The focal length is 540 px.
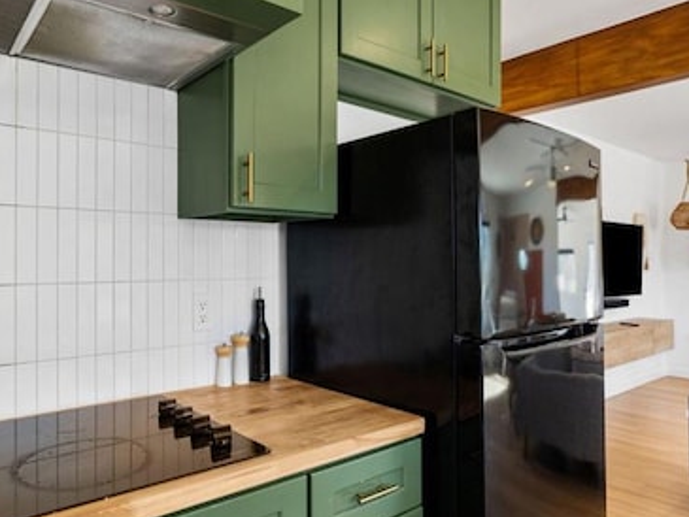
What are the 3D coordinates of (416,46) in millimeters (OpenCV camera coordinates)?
(225, -706, 1844)

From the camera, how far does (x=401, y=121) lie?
2379 millimetres

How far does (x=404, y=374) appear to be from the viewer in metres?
1.54

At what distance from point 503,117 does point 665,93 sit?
3.33m

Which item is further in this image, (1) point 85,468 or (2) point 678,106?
(2) point 678,106

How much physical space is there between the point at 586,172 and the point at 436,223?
62 cm

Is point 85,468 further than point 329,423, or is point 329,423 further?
point 329,423

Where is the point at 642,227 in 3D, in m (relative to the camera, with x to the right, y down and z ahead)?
(3.10, -0.33, 6.22)

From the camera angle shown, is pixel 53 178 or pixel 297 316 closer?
pixel 53 178

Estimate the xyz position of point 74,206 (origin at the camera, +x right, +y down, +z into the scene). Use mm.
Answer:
(-758, -145, 1407)

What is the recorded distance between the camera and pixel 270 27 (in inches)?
49.4

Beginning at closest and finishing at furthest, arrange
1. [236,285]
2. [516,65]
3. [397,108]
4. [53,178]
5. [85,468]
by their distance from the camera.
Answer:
[85,468] < [53,178] < [236,285] < [397,108] < [516,65]

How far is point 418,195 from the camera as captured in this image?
4.97ft

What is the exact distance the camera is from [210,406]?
1516 millimetres

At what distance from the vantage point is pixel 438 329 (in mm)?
1460

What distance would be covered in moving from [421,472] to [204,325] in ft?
2.60

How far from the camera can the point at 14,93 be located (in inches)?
50.9

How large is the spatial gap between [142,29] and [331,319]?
1.02 metres

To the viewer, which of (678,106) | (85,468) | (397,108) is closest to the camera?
(85,468)

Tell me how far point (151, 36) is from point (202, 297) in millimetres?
814

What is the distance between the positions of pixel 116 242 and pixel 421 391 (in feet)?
3.18

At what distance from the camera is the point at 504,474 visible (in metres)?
1.47

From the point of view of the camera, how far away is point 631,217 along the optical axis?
246 inches
